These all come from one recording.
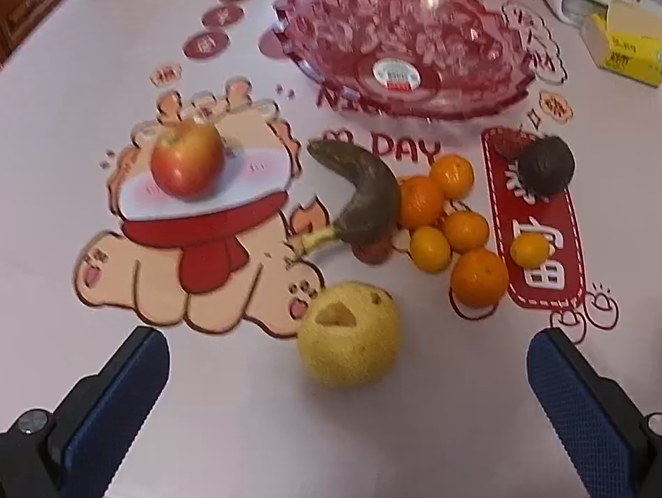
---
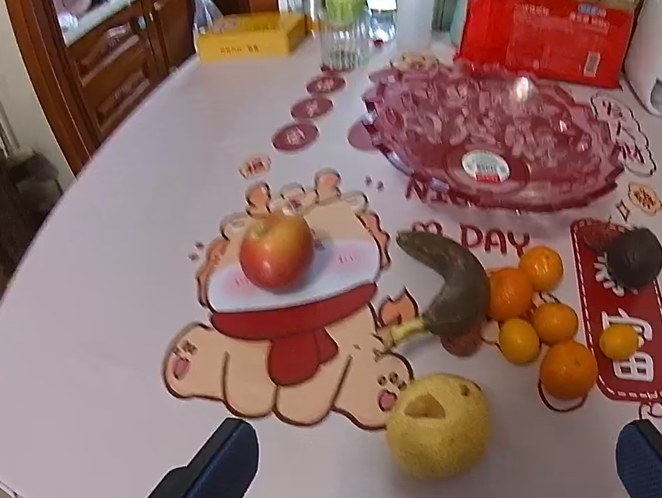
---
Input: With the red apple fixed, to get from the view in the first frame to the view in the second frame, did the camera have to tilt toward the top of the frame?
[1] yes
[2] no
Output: 1
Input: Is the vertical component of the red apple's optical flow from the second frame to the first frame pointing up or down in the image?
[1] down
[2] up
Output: 2
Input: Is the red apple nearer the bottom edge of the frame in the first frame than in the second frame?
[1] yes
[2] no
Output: 2
